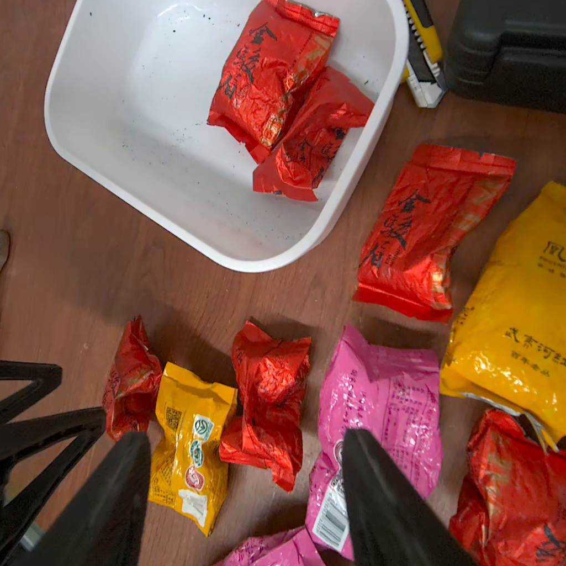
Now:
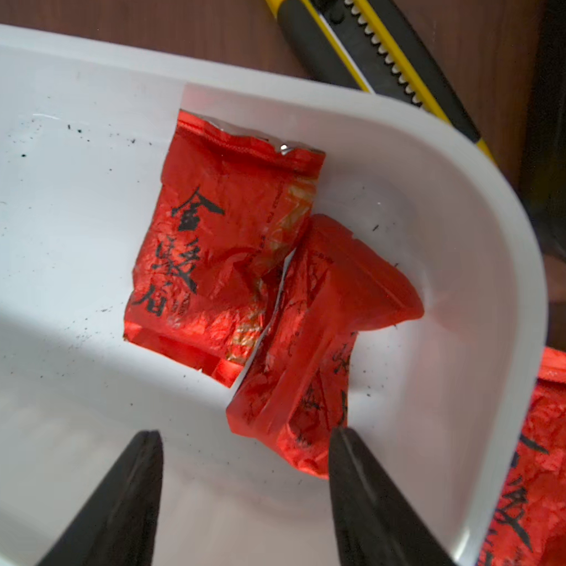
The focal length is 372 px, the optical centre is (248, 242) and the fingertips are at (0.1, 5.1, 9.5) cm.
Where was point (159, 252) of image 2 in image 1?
[239, 54]
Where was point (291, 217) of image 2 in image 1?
[313, 54]
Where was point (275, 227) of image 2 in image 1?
[303, 57]
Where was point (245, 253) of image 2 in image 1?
[283, 67]
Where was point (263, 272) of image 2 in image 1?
[292, 86]
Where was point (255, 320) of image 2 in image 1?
[282, 115]
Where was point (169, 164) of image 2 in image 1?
[255, 10]
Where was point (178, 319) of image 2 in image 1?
[239, 102]
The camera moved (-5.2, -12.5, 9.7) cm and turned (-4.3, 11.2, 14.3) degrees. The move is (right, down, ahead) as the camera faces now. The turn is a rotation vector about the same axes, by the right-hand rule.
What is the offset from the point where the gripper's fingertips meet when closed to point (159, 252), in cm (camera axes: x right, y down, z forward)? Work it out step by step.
Same point in image 1: (239, 54)
Lens distortion: small, but non-square pixels can throw off triangulation
Depth ≈ 13.8 cm
Right of the camera = (x - centre x) * depth / focal length = (159 - 248) * 13.8 / 372 = -3.3 cm
Down from the camera = (y - centre y) * depth / focal length = (252 - 242) * 13.8 / 372 = 0.4 cm
Offset = (right, down, depth) - fingertips = (-3.3, 0.4, 13.8) - (0.1, 5.1, 9.5) = (-3.4, -4.7, 4.3) cm
If I closed now, would that point be between the fingertips? no
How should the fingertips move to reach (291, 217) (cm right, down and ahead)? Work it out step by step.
Same point in image 1: (313, 54)
Lens distortion: small, but non-square pixels can throw off triangulation
Depth ≈ 13.7 cm
Right of the camera = (x - centre x) * depth / focal length = (291 - 248) * 13.7 / 372 = 1.6 cm
Down from the camera = (y - centre y) * depth / focal length = (217 - 242) * 13.7 / 372 = -0.9 cm
Offset = (right, down, depth) - fingertips = (1.6, -0.9, 13.7) - (0.1, 5.1, 9.5) = (1.5, -6.0, 4.2) cm
If I closed now, would that point be between the fingertips? no
